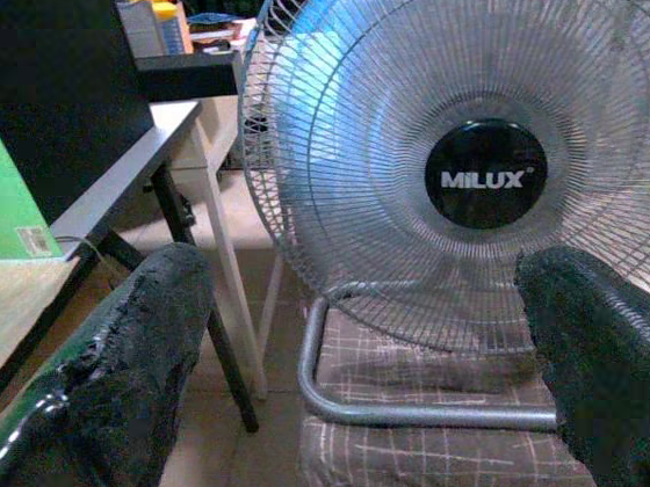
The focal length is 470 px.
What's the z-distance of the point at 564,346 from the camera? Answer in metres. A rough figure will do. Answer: 0.08 m
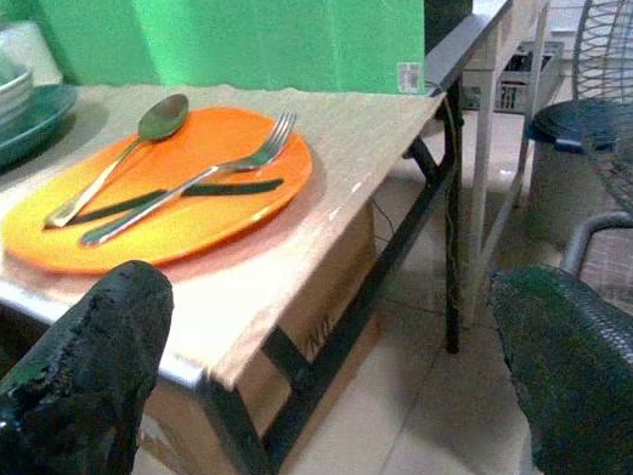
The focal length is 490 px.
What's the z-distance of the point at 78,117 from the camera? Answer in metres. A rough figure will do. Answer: 0.57 m
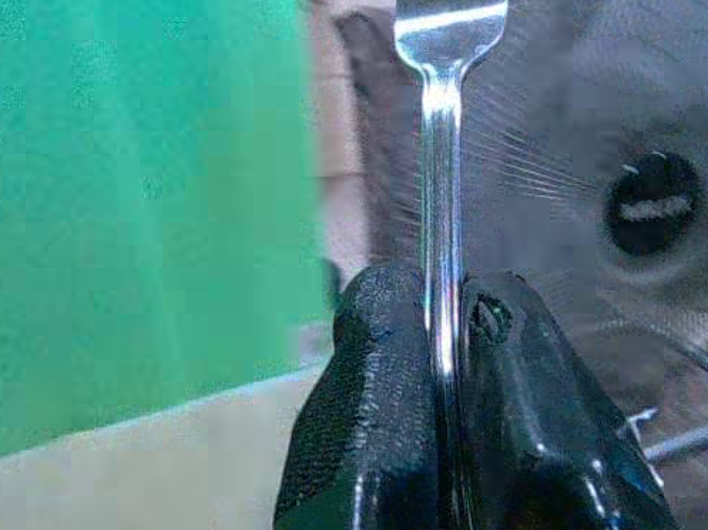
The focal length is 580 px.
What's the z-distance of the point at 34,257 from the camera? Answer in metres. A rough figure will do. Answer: 0.27 m
